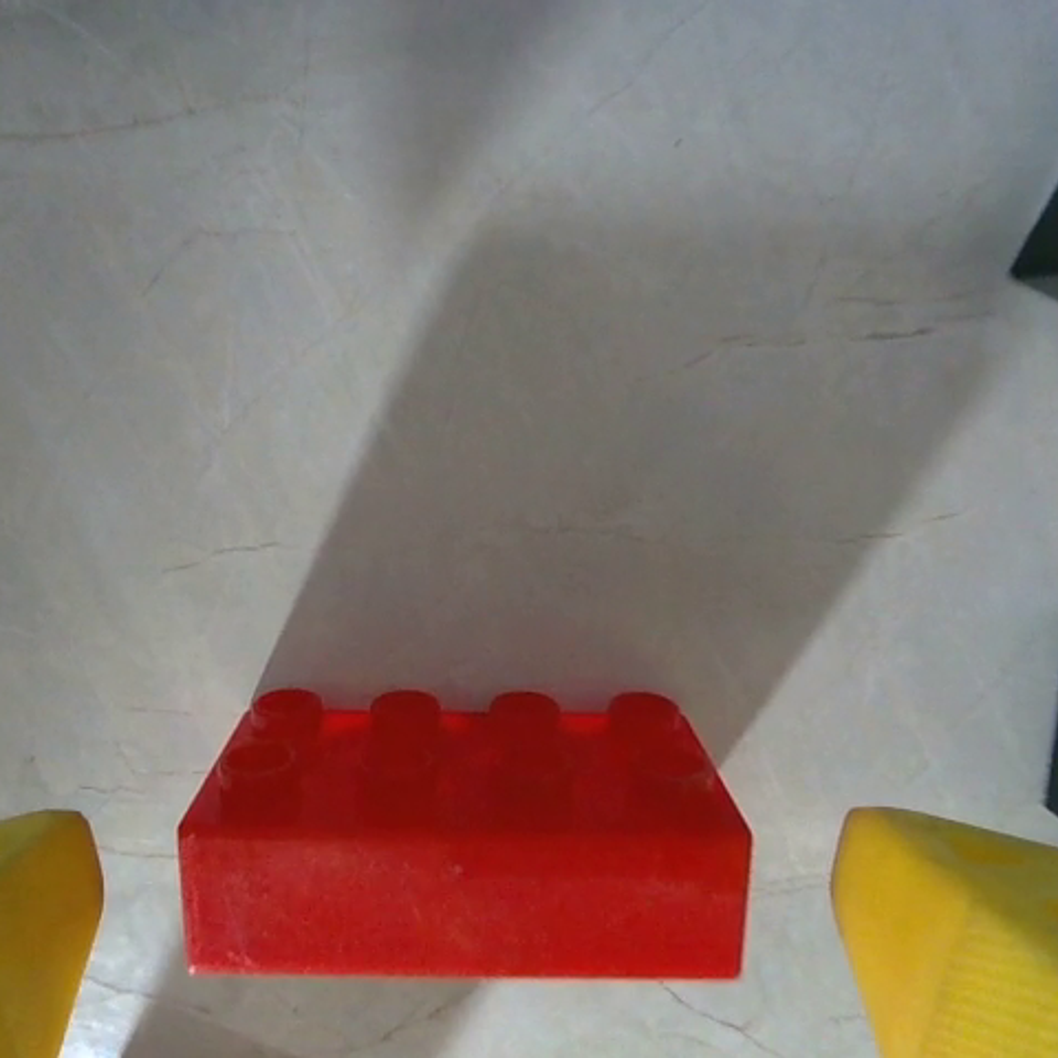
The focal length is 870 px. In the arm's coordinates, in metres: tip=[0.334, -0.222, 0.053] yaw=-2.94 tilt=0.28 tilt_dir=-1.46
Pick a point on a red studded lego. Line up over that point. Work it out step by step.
Red studded lego: at (521, 838)
Where the gripper would land: (463, 852)
Gap right in the picture ≈ 0.006 m
Gap up in the picture ≈ 0.002 m
Picture right, in the arm's axes = (cos(yaw), sin(yaw)) = (cos(-2.94), sin(-2.94)) = (-0.980, -0.200)
Picture up, in the arm's axes = (-sin(yaw), cos(yaw)) = (0.200, -0.980)
Move = gap right · picture right + gap up · picture up = 0.006 · (-0.980, -0.200) + 0.002 · (0.200, -0.980) = (-0.005, -0.003) m
Goal = tip + move = (0.334, -0.222) + (-0.005, -0.003) = (0.329, -0.225) m
Length of the move = √((-0.005)² + (-0.003)²) = 0.006 m
Lined up already (within 0.02 m)? 0.006 < 0.02, so yes
